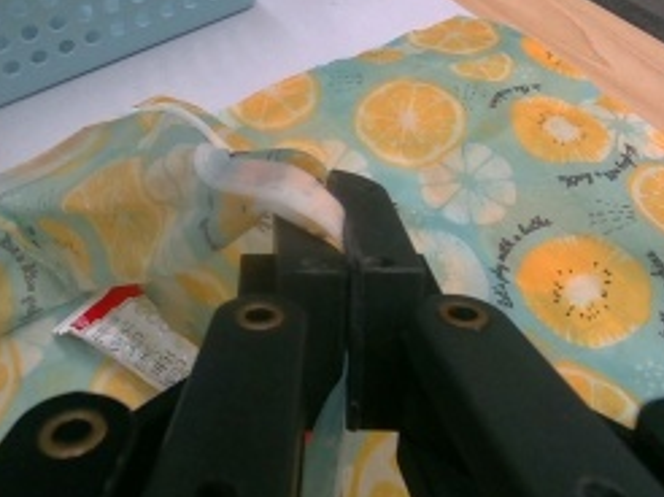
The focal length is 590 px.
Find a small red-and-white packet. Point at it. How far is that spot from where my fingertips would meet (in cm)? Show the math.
Where the fingertips would meet: pixel (317, 222), depth: about 11.2 cm
Small red-and-white packet: pixel (125, 338), depth: about 20.7 cm
Forward = object depth - fingertip depth = 20.7 - 11.2 = 9.5 cm
Right of the fingertips: about -6.0 cm
Down from the fingertips: about 4.7 cm
Distance = sqrt(forward^2 + right^2 + down^2) = sqrt(9.5^2 + (-6.0)^2 + 4.7^2) = 12.2 cm
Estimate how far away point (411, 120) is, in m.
0.28
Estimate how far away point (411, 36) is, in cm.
32.5
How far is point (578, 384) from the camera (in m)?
0.21
